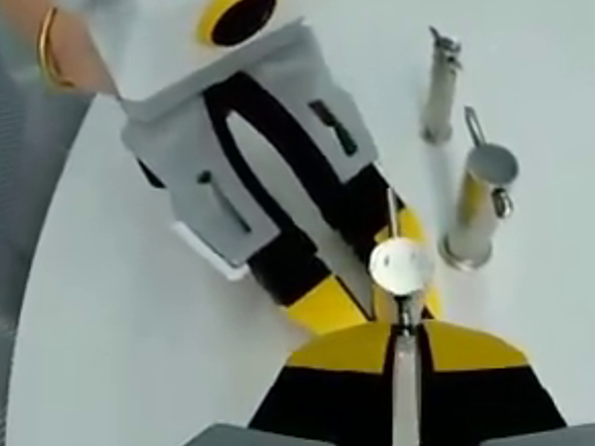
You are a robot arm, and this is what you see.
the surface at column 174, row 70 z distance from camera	12.2 cm
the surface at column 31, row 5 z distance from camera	16.1 cm
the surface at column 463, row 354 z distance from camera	9.3 cm
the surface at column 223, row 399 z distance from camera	17.5 cm
